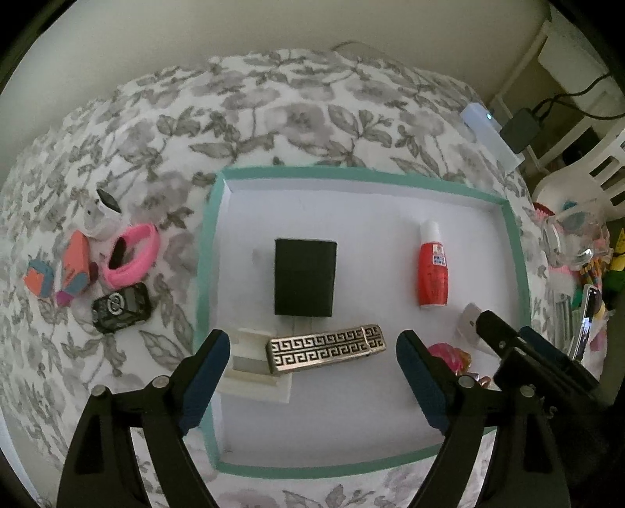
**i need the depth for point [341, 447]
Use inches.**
6.0 inches.

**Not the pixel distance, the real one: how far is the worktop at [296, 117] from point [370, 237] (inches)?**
6.0 inches.

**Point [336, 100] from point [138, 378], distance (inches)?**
14.0 inches.

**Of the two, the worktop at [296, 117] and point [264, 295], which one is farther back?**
The worktop at [296, 117].

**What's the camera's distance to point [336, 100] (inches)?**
9.2 inches.

